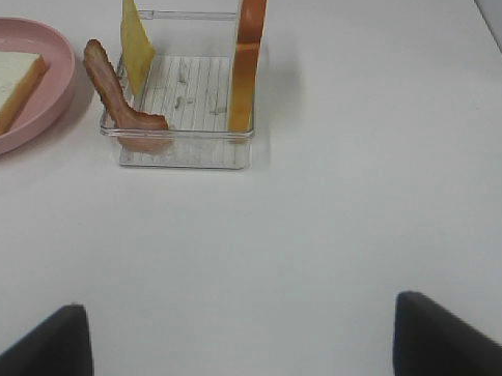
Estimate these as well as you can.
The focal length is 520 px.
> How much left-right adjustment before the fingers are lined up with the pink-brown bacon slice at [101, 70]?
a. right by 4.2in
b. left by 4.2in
b. left by 4.2in
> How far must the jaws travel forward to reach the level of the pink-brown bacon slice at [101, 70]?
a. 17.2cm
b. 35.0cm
b. 35.0cm
